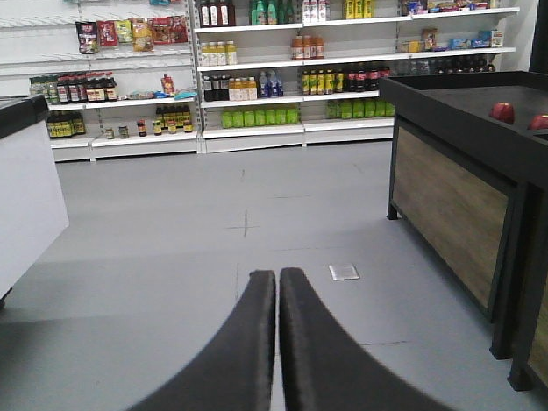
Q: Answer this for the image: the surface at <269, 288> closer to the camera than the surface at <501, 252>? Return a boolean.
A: true
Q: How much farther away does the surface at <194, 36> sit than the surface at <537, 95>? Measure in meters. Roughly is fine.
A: roughly 2.0 m
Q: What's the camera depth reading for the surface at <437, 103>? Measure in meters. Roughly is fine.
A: roughly 1.5 m
